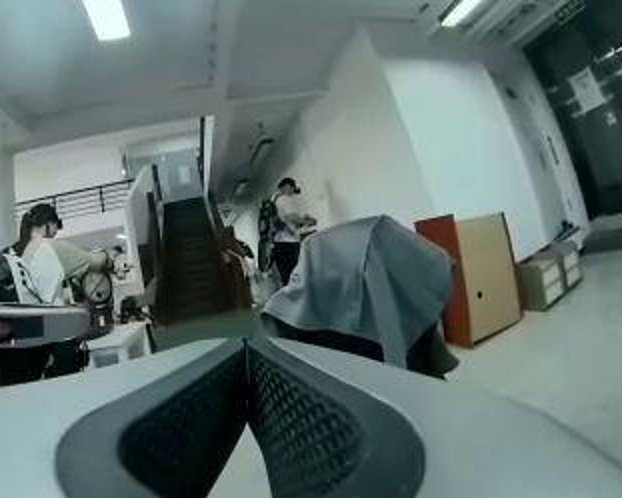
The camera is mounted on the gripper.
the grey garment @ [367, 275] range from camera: 80 cm
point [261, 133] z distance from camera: 449 cm
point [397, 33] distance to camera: 246 cm
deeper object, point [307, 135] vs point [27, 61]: point [307, 135]
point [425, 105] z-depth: 246 cm
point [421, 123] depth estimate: 242 cm
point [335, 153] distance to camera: 353 cm
